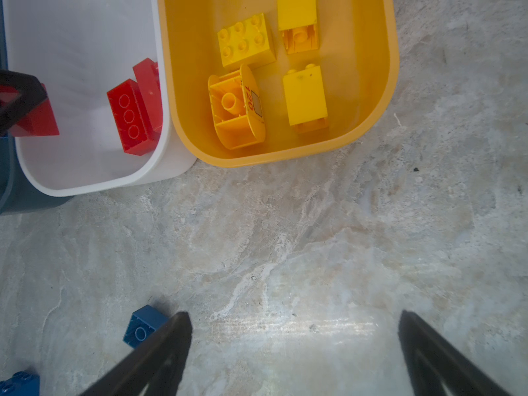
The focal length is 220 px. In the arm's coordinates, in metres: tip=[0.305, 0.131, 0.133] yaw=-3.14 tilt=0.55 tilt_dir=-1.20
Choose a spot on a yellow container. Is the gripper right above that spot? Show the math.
Yellow container: pixel (365, 85)
Spot straight below the gripper: (321, 258)
Gap right in the picture: about 0.041 m
Gap up in the picture: about 0.146 m
Picture right, in the arm's axes = (cos(yaw), sin(yaw)) = (cos(-3.14), sin(-3.14)) = (-1.000, -0.002)
Picture up, in the arm's axes = (-sin(yaw), cos(yaw)) = (0.002, -1.000)
Move = gap right * picture right + gap up * picture up = 0.041 * (-1.000, -0.002) + 0.146 * (0.002, -1.000) = (-0.041, -0.146) m
Target = tip + move = (0.305, 0.131) + (-0.041, -0.146) = (0.264, -0.015) m
Distance to move = sqrt((-0.041)^2 + (-0.146)^2) = 0.152 m
Lined up (within 0.02 m)? 0.152 >= 0.02, so no
